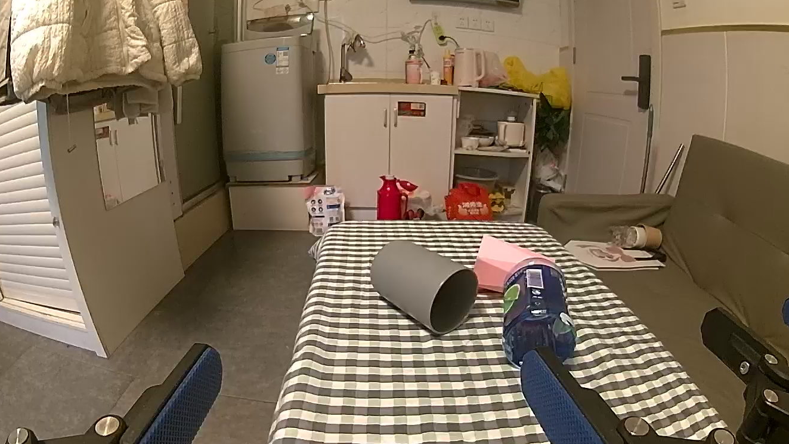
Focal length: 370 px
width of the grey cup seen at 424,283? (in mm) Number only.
67
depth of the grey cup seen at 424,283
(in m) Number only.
0.35
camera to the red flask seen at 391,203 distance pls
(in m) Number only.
1.70
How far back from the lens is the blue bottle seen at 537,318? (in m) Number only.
0.28
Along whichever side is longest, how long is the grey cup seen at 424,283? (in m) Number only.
0.12
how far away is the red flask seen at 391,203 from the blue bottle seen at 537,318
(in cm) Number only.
144
